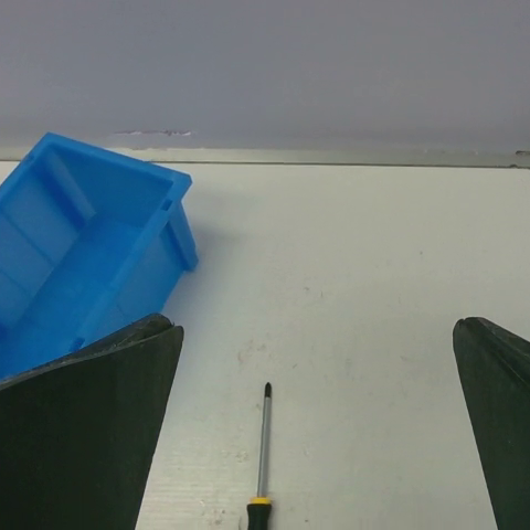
If the black-and-yellow handle seen at (261,507) were slid right in the camera's view with the gripper held still, would the two get closer?
Answer:
Yes
Shifting the gripper to the camera's right: is that moving closer to the black-and-yellow handle seen at (261,507)?
Answer:
No
